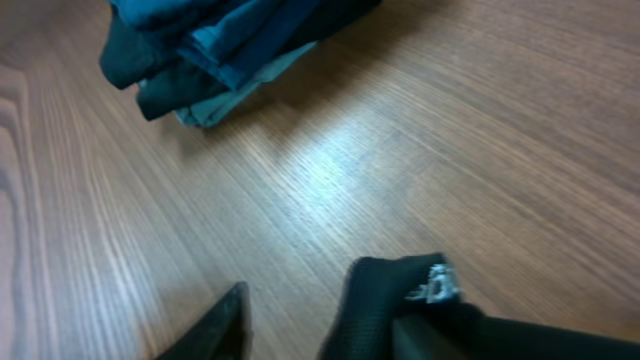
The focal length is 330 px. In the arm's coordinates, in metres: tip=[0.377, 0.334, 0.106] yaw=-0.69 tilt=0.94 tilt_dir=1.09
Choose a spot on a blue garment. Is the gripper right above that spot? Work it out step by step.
Blue garment: at (205, 113)
Spot straight below the gripper: (367, 324)
Offset right in the image: about -0.133 m
Offset up in the image: about 0.173 m
Image right, in the arm's axes = (cos(yaw), sin(yaw)) = (cos(-0.69), sin(-0.69)) = (0.771, -0.637)
Image up, in the arm's axes = (-sin(yaw), cos(yaw)) = (0.637, 0.771)
Move = offset right * image right + offset up * image up = -0.133 * (0.771, -0.637) + 0.173 * (0.637, 0.771) = (0.008, 0.218) m
Goal = tip + move = (0.377, 0.334) + (0.008, 0.218) = (0.385, 0.552) m
Distance to move = sqrt(0.008^2 + 0.218^2) = 0.218 m
Lined up (within 0.02 m)? 0.218 >= 0.02, so no
